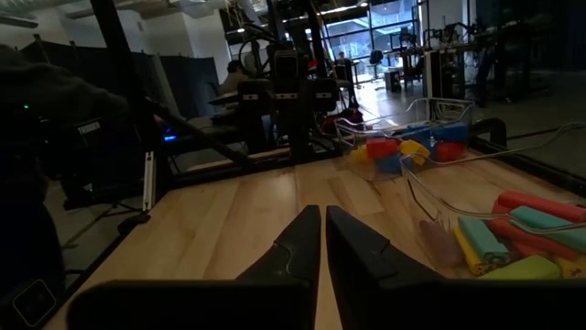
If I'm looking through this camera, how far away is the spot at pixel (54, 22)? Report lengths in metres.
Looks like 3.593 m.
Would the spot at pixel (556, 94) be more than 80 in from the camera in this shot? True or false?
True.
